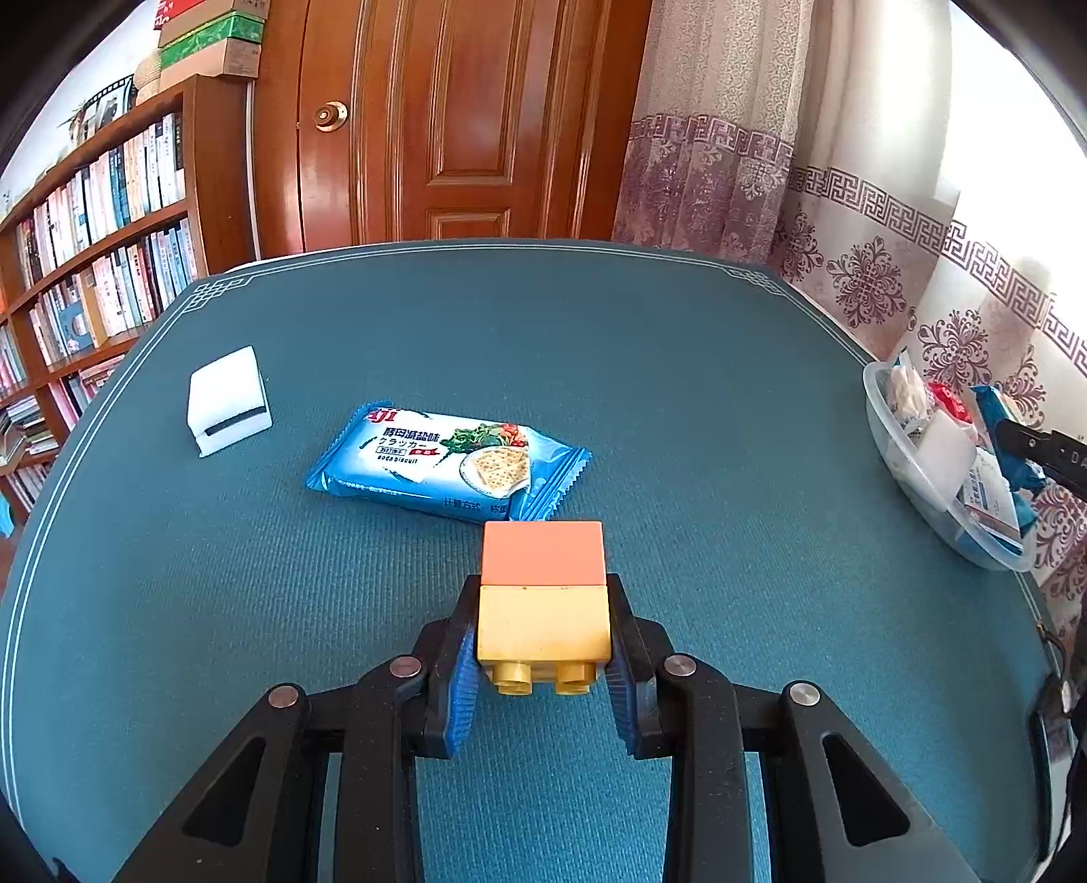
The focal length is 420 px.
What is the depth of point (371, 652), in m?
0.125
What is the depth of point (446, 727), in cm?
6.8
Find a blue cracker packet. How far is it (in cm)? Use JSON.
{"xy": [458, 467], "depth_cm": 15.8}
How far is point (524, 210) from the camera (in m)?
0.811
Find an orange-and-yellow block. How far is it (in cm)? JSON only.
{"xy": [545, 627], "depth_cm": 9.4}
